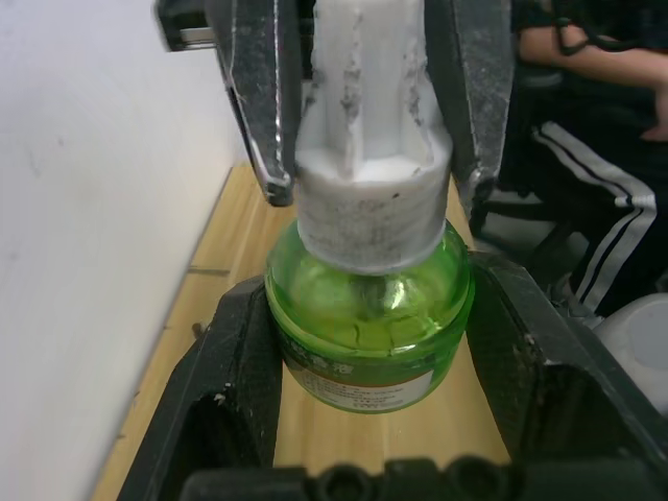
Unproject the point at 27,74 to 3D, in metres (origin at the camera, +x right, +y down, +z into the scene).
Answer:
(-0.180, -0.103, 0.243)

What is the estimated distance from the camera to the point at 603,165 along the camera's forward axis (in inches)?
29.77

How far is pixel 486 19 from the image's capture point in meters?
0.063

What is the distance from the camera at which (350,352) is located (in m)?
0.072

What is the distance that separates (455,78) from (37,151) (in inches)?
10.75

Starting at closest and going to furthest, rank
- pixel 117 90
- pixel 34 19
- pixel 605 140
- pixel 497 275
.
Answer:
1. pixel 497 275
2. pixel 34 19
3. pixel 117 90
4. pixel 605 140

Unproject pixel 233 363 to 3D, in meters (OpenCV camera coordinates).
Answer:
(-0.016, 0.018, 0.065)

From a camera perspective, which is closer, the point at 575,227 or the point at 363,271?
the point at 363,271

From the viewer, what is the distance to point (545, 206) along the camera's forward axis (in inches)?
36.96

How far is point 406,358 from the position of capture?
0.072 meters

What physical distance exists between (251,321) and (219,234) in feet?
1.187

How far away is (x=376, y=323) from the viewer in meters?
0.071

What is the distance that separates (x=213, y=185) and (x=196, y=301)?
0.212 meters

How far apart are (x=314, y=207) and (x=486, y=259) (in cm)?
4.0

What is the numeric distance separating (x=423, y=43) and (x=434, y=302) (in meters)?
0.041

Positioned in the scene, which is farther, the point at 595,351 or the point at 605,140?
the point at 605,140

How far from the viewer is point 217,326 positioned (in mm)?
73

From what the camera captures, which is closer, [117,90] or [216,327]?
[216,327]

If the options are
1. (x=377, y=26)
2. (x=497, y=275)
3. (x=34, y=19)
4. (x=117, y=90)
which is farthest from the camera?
(x=117, y=90)

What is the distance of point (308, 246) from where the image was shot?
0.233 feet

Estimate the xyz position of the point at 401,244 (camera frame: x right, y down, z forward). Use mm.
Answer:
(10, -1, 64)

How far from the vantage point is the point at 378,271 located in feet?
0.220
